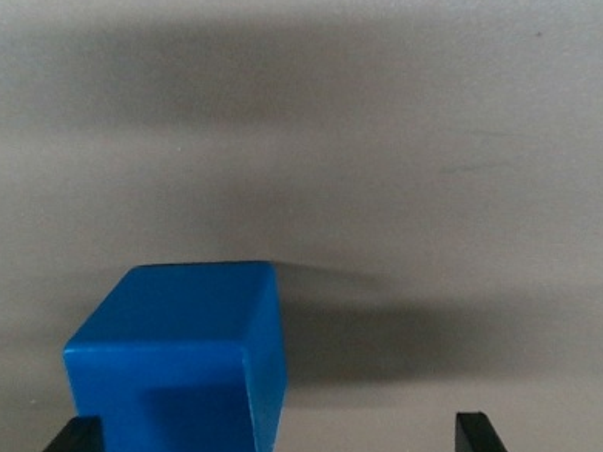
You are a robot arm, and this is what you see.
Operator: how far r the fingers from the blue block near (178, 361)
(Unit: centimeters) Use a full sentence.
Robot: The separation between the fingertips and the blue block near (178, 361) measures 3.4 cm.
